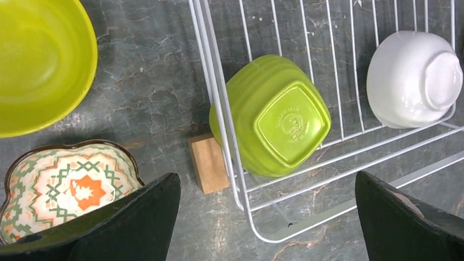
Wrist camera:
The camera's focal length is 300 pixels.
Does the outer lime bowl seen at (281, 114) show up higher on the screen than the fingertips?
yes
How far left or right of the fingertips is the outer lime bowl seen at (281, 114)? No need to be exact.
1 cm right
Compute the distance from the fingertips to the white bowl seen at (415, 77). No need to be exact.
22 cm
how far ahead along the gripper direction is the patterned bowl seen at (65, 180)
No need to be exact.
5 cm
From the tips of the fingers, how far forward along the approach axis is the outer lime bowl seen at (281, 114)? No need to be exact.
9 cm
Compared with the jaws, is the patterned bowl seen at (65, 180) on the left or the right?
left
